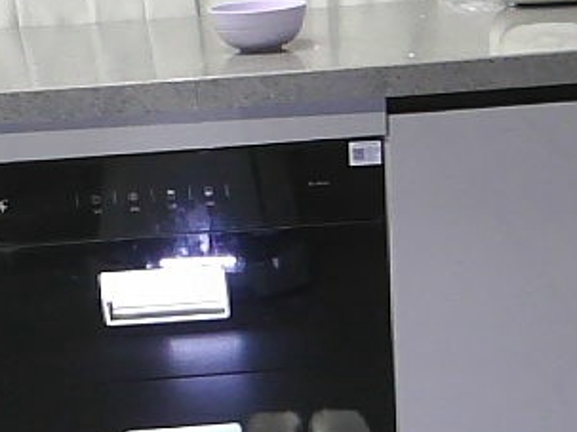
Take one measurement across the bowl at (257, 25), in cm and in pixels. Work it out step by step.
Actual size ≈ 10.9 cm
Edges: (216, 25), (299, 25)
Size in the image = 299 − 216 = 83 px
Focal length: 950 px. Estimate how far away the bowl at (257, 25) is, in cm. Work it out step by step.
Depth = focal length × actual size ÷ size in the image = 950 × 10.9 ÷ 83 = 124.8 cm
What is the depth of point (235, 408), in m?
1.302
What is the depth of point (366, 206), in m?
1.197
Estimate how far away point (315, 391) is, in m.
1.293
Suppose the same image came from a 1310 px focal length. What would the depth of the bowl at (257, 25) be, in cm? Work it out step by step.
Depth = focal length × actual size ÷ size in the image = 1310 × 10.9 ÷ 83 = 172.0 cm
